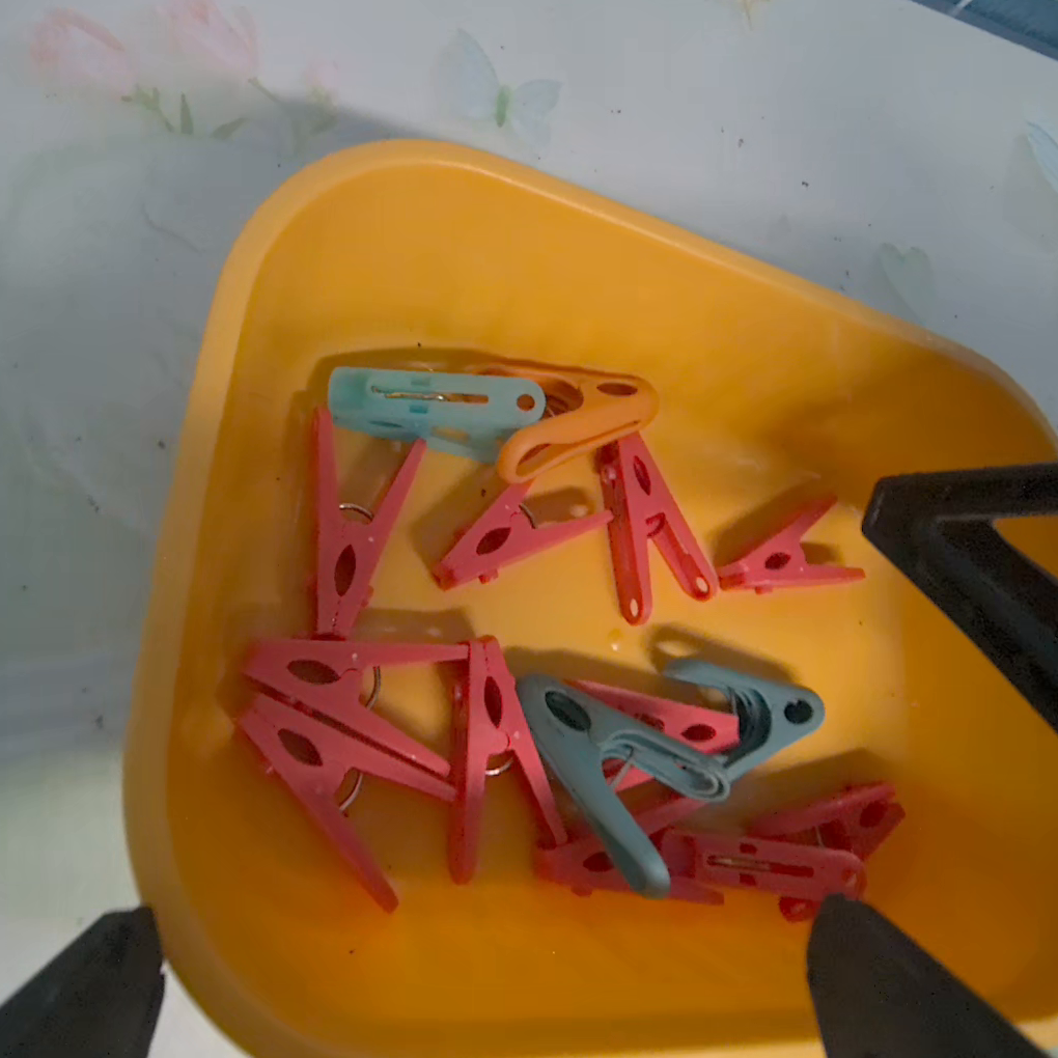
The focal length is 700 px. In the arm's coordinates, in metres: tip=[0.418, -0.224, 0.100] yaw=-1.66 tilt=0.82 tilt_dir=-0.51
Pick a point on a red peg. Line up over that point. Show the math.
Red peg: at (350, 544)
Spot straight below the gripper: (355, 836)
Error right in the picture ≈ -0.004 m
Error up in the picture ≈ 0.064 m
Picture right, in the arm's axes = (cos(yaw), sin(yaw)) = (cos(-1.66), sin(-1.66)) = (-0.089, -0.996)
Picture up, in the arm's axes = (-sin(yaw), cos(yaw)) = (0.996, -0.089)
Move = error right * picture right + error up * picture up = -0.004 * (-0.089, -0.996) + 0.064 * (0.996, -0.089) = (0.064, -0.002) m
Goal = tip + move = (0.418, -0.224) + (0.064, -0.002) = (0.482, -0.226) m
Distance to move = sqrt(0.064^2 + (-0.002)^2) = 0.064 m
Lined up before the move (within 0.02 m)? 0.064 >= 0.02, so no
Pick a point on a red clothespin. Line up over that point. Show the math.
Red clothespin: at (640, 500)
Spot straight below the gripper: (355, 836)
Error right in the picture ≈ 0.080 m
Error up in the picture ≈ 0.082 m
Picture right, in the arm's axes = (cos(yaw), sin(yaw)) = (cos(-1.66), sin(-1.66)) = (-0.089, -0.996)
Picture up, in the arm's axes = (-sin(yaw), cos(yaw)) = (0.996, -0.089)
Move = error right * picture right + error up * picture up = 0.080 * (-0.089, -0.996) + 0.082 * (0.996, -0.089) = (0.075, -0.087) m
Goal = tip + move = (0.418, -0.224) + (0.075, -0.087) = (0.493, -0.311) m
Distance to move = sqrt(0.075^2 + (-0.087)^2) = 0.115 m
Lined up before the move (within 0.02 m)? 0.115 >= 0.02, so no
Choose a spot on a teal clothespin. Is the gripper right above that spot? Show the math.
Teal clothespin: at (460, 414)
Spot straight below the gripper: (355, 836)
Error right in the picture ≈ 0.023 m
Error up in the picture ≈ 0.098 m
Picture right, in the arm's axes = (cos(yaw), sin(yaw)) = (cos(-1.66), sin(-1.66)) = (-0.089, -0.996)
Picture up, in the arm's axes = (-sin(yaw), cos(yaw)) = (0.996, -0.089)
Move = error right * picture right + error up * picture up = 0.023 * (-0.089, -0.996) + 0.098 * (0.996, -0.089) = (0.096, -0.032) m
Goal = tip + move = (0.418, -0.224) + (0.096, -0.032) = (0.514, -0.256) m
Distance to move = sqrt(0.096^2 + (-0.032)^2) = 0.101 m
Lined up (within 0.02 m)? 0.101 >= 0.02, so no
